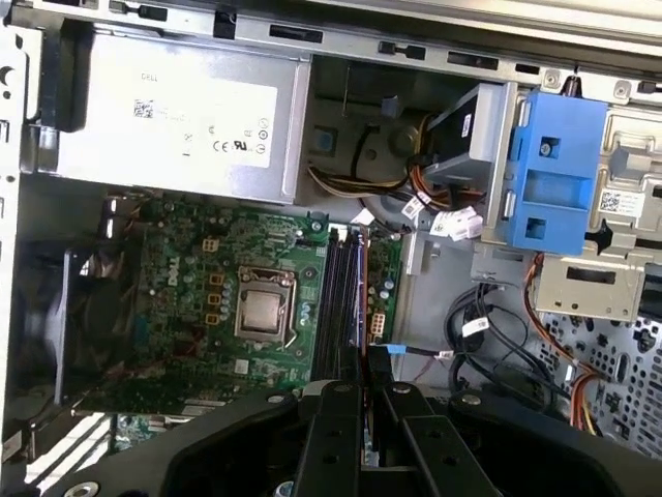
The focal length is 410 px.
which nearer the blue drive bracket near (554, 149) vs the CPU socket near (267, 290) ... The blue drive bracket.
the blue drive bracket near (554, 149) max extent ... 0.08 m.
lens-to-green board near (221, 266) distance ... 0.37 m.
